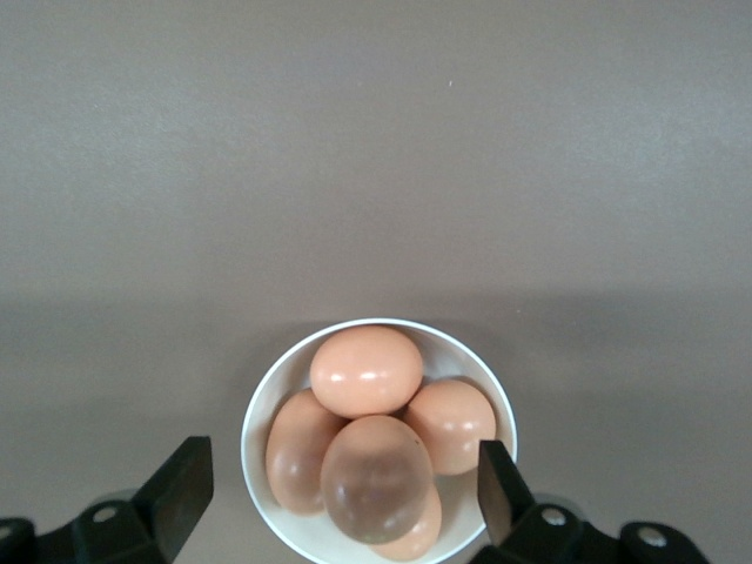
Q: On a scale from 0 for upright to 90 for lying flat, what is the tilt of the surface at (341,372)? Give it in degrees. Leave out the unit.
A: 80
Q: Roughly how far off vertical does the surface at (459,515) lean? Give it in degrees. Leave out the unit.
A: 46
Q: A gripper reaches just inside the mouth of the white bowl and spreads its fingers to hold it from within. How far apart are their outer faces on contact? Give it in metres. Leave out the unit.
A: 0.115
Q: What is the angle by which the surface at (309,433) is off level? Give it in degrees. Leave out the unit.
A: 30
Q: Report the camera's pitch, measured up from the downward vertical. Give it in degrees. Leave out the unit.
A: 7
